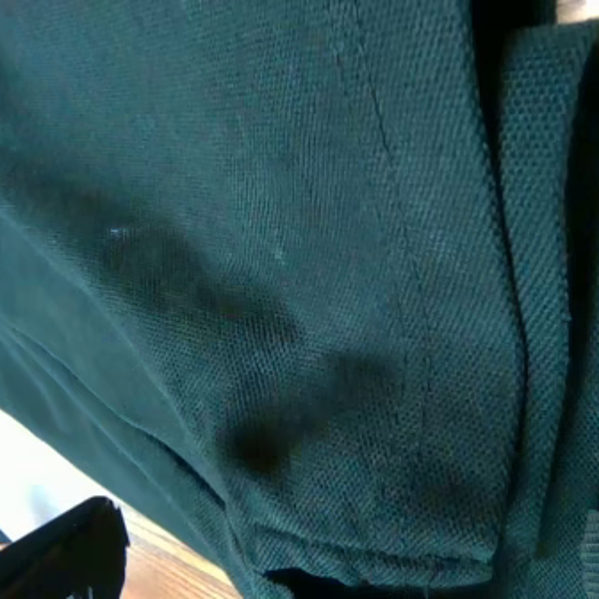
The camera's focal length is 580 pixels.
Q: Please estimate how far the T-shirt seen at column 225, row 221 lies ahead of the gripper tips along its pointing axis. I need it in cm.
A: Approx. 4.1 cm.
Q: Which horizontal and vertical shift centers the end effector on the T-shirt in cm?
A: Left: 2.6 cm, up: 4.1 cm.
